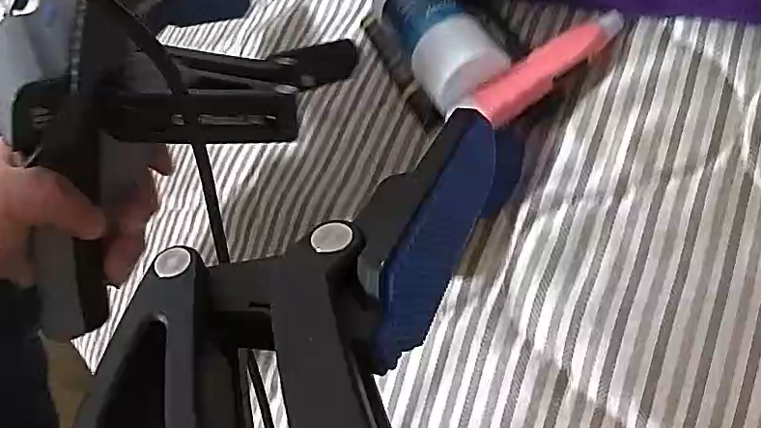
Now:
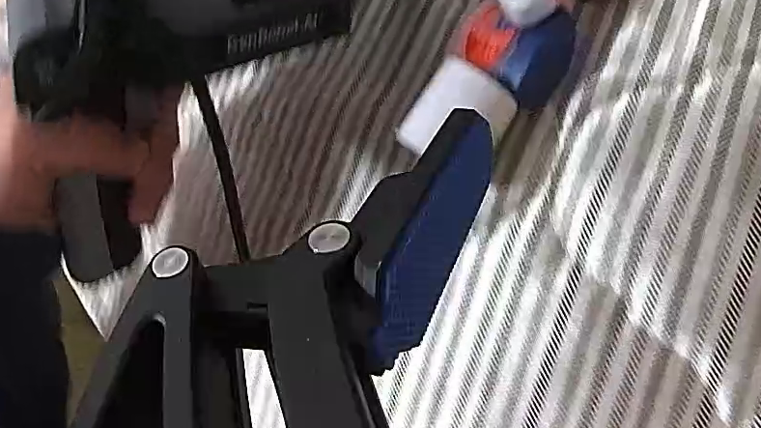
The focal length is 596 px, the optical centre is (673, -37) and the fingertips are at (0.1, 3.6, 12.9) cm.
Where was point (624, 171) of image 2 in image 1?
[564, 268]
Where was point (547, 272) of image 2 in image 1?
[503, 348]
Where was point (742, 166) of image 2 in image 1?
[660, 264]
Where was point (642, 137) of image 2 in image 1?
[578, 240]
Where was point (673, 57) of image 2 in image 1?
[603, 175]
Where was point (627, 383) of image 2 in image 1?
out of view
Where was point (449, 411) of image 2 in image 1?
out of view
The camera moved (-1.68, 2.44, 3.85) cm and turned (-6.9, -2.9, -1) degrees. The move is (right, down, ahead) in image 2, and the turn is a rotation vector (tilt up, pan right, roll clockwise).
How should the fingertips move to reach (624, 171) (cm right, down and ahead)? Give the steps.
Same point in image 1: (564, 268)
Lens distortion: too large to triangulate
Estimated depth ≈ 17.6 cm
Right of the camera ≈ -1.5 cm
Down from the camera ≈ 6.4 cm
From the fingertips = (right, down, depth) - fingertips = (-1.5, 6.4, 17.6) - (0.1, 3.6, 12.9) = (-1.6, 2.8, 4.7) cm
Would closing now pinch that exact spot? no
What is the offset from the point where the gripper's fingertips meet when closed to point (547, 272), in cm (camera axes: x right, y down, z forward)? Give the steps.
Same point in image 1: (503, 348)
Lens distortion: too large to triangulate
Estimated depth ≈ 16.1 cm
Right of the camera ≈ -3.8 cm
Down from the camera ≈ 9.4 cm
From the fingertips = (right, down, depth) - fingertips = (-3.8, 9.4, 16.1) - (0.1, 3.6, 12.9) = (-3.9, 5.8, 3.2) cm
Would closing now pinch that exact spot? no
